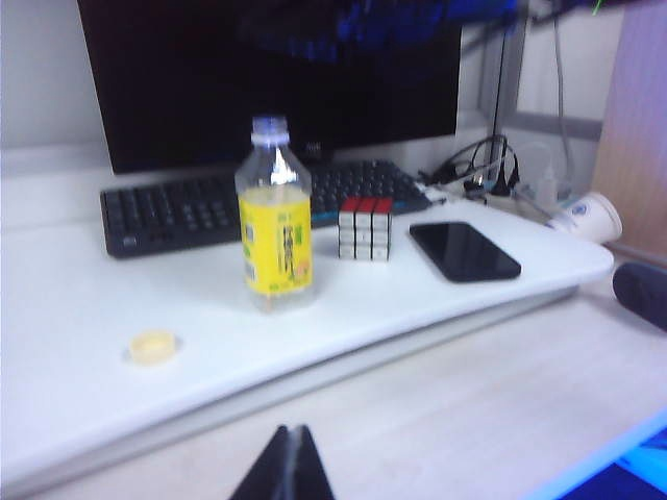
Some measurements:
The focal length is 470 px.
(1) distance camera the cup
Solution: 64 cm.
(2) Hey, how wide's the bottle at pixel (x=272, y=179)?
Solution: 6 cm.
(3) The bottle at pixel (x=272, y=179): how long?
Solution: 17 cm.
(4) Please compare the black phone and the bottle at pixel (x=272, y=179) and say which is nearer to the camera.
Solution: The bottle.
